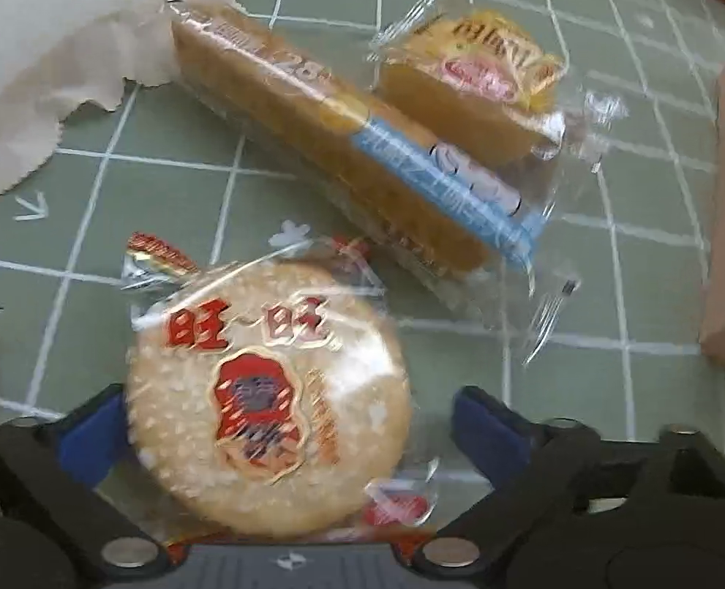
* **yellow cake pack position in the image:** (x=475, y=84)
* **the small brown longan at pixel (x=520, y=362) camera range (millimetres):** not in this picture
* **can see the long wafer pack:** true
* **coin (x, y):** coin not visible
